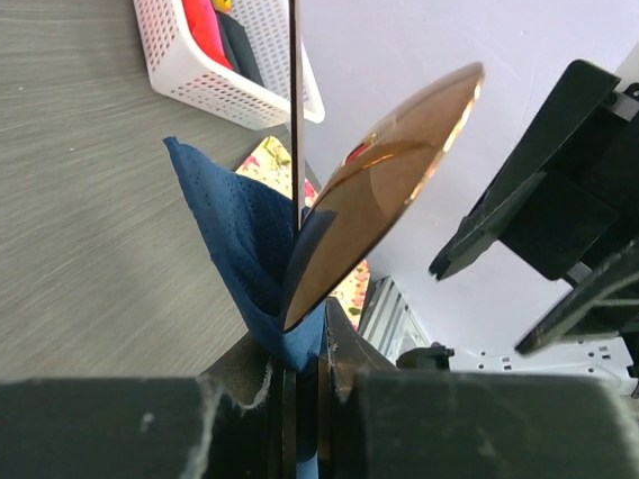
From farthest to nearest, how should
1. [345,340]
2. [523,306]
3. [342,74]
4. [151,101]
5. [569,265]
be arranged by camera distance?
[523,306] > [342,74] > [151,101] > [569,265] > [345,340]

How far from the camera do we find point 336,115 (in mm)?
790

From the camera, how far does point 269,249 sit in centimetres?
10.9

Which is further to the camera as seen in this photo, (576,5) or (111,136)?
(576,5)

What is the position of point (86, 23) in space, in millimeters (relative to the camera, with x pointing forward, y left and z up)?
(482, 256, 238)

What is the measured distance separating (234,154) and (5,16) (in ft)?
0.941

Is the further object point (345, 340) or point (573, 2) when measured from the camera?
point (573, 2)

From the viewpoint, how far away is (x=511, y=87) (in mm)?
681

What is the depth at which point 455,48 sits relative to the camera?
0.687 m

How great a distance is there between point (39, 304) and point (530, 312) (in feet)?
2.601

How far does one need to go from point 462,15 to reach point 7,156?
62.4 cm

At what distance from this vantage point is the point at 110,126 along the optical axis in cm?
45.5

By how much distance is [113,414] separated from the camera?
0.031m

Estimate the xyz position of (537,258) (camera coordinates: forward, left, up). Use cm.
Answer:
(24.2, -11.9, -1.0)

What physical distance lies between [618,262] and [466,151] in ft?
1.950

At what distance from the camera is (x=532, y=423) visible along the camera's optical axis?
0.104ft

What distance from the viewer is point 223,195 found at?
0.100 meters

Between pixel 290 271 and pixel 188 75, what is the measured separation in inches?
18.21

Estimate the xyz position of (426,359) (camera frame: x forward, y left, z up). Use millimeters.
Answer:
(556, -136, -152)

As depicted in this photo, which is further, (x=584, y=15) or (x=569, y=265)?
(x=584, y=15)

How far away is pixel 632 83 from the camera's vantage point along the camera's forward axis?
21.1cm

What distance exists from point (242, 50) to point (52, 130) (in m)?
0.362

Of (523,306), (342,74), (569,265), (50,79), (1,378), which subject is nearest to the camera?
(569,265)
